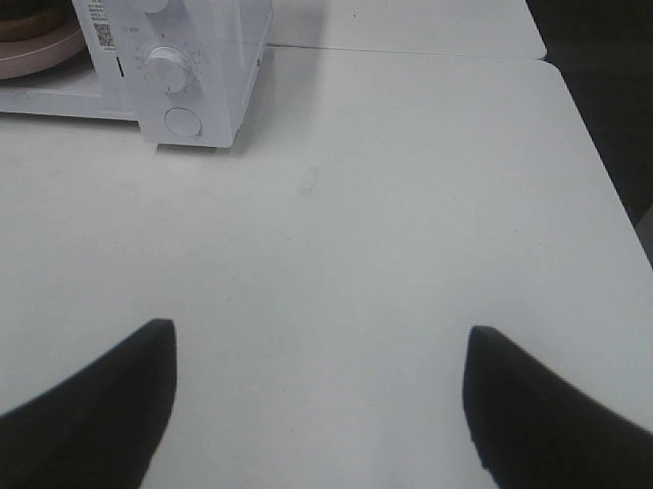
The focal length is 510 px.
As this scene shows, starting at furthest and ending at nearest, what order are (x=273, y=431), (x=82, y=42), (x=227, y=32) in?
(x=82, y=42) → (x=227, y=32) → (x=273, y=431)

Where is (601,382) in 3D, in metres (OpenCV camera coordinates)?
(0.200, 0.115, 0.376)

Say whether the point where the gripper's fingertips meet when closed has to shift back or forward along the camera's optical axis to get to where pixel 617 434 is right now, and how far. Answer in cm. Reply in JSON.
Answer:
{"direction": "back", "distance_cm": 4.3}

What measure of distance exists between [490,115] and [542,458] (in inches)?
22.01

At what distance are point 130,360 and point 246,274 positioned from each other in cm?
34.4

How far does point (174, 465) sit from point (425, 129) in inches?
16.40

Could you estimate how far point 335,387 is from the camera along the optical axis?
1.204ft

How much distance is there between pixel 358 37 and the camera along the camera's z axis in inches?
28.11

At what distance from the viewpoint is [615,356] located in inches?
15.40

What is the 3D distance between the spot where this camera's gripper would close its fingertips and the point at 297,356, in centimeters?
27.2

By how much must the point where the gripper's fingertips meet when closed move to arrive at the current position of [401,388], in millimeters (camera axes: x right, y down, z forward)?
(53, 86, 247)

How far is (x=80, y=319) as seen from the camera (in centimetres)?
40.2

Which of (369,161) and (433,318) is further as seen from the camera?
(369,161)

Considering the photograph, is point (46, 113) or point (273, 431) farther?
point (46, 113)

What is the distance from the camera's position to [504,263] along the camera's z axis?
450mm

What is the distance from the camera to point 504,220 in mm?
485

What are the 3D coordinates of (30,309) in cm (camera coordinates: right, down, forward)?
(-23.5, 6.7, 40.8)

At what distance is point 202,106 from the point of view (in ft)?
1.62

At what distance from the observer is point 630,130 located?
182.8cm

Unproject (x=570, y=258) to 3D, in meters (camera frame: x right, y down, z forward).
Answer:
(0.216, 0.029, 0.456)

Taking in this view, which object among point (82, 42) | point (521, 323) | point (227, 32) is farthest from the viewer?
point (82, 42)

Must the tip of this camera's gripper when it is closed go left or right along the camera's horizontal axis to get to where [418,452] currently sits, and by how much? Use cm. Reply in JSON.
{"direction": "right", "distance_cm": 6.0}

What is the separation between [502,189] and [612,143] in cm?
152.1

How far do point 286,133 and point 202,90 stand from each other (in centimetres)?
11.5

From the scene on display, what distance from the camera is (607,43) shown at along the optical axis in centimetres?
223.9
